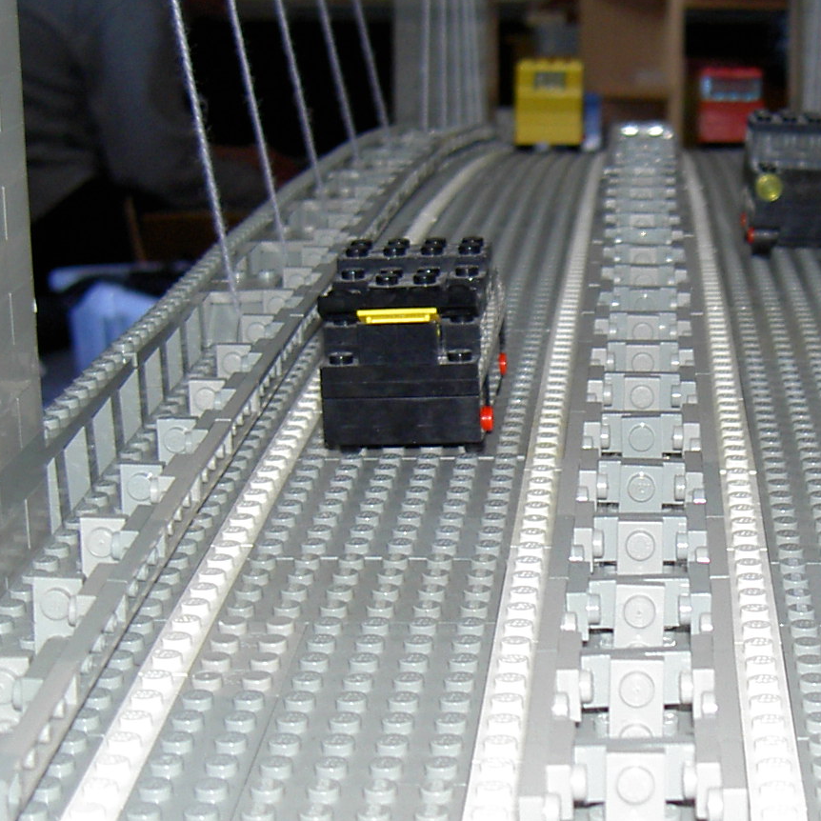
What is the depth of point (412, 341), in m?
0.46
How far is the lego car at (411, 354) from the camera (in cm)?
47.6
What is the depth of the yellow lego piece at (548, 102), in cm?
107.9
